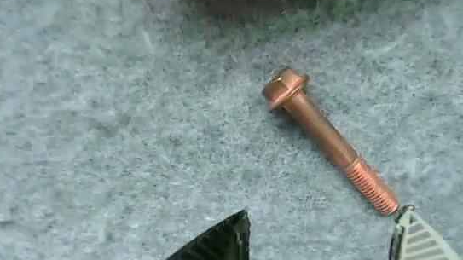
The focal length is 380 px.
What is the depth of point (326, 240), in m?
0.170
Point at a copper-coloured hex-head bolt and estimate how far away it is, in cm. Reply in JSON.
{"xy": [285, 92], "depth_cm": 14.4}
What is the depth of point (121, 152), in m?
0.164
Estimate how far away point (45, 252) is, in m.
0.175
